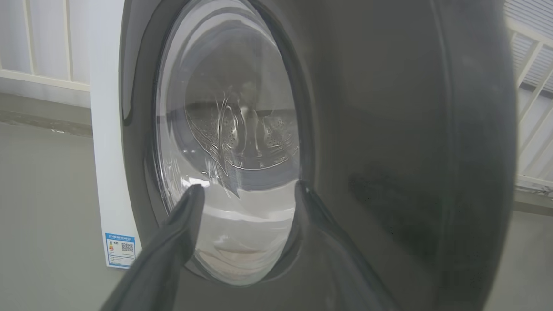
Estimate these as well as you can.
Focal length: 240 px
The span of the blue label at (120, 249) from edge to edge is 7.5 cm.
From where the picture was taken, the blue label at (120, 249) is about 56.1 cm away.
